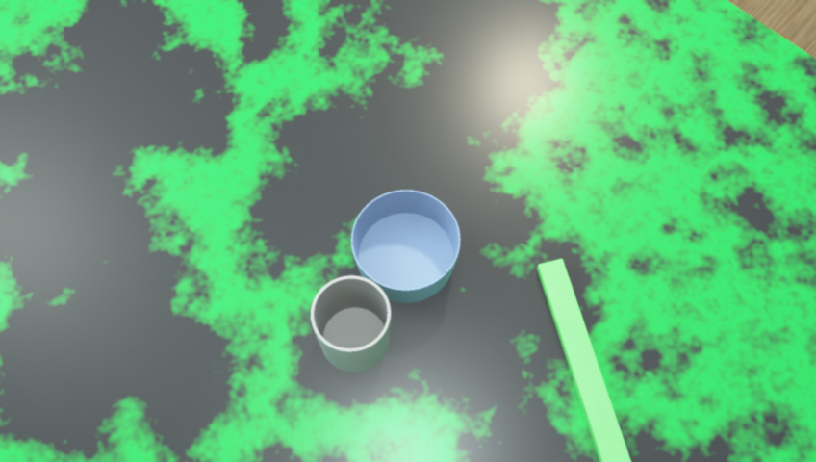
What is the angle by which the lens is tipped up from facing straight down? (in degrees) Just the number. 24
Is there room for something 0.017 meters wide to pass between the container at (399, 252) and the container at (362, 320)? no
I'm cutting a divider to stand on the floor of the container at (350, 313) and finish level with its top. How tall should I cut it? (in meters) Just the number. 0.063
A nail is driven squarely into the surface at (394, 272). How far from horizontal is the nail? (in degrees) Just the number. 90
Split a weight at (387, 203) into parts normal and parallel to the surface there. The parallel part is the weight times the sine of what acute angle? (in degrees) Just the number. 85
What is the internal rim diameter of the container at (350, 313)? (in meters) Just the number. 0.059
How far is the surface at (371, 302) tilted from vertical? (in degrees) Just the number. 3
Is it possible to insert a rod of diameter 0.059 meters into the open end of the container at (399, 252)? yes
